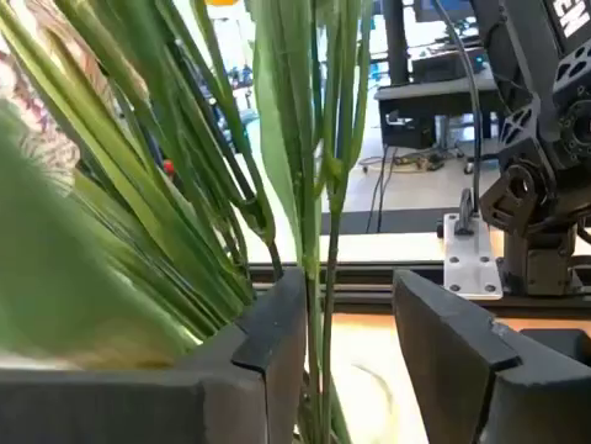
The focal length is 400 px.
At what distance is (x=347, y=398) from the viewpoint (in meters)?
0.298

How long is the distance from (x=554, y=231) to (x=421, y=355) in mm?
288

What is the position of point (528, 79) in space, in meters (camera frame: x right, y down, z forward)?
(0.169, -0.103, 0.280)

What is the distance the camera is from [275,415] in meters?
0.066

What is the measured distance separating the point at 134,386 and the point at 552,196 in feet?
1.037

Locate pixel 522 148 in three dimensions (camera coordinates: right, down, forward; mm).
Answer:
(166, -53, 282)

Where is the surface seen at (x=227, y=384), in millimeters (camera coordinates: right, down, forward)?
(-7, 17, 43)

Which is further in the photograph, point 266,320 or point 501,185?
point 501,185

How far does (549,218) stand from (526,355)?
28.1cm

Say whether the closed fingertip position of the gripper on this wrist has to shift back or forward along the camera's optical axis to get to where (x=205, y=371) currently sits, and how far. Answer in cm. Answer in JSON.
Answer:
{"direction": "back", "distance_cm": 5.0}

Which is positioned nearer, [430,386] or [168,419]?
[168,419]

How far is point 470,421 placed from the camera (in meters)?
0.066

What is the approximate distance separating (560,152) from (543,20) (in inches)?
3.72

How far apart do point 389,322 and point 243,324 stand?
1.043 feet

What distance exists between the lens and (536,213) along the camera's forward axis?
0.974 feet

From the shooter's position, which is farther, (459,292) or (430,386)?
(459,292)

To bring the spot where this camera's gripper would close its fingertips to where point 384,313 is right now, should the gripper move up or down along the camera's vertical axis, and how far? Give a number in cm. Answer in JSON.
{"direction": "down", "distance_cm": 6.8}

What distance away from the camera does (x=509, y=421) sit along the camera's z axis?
2.15 inches

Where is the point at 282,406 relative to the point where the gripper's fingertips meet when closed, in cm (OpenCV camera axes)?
(-1.8, 1.3, -3.7)

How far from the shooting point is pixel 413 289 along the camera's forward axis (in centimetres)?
9.3

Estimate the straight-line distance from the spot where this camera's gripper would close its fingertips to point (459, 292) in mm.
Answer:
280

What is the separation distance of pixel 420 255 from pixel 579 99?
226mm

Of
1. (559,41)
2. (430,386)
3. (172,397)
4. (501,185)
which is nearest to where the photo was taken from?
(172,397)

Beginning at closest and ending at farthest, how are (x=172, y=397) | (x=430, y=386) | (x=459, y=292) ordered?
1. (x=172, y=397)
2. (x=430, y=386)
3. (x=459, y=292)

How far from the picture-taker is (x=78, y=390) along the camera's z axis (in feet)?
0.116

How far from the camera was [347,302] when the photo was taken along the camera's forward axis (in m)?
0.396

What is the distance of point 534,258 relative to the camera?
0.322 metres
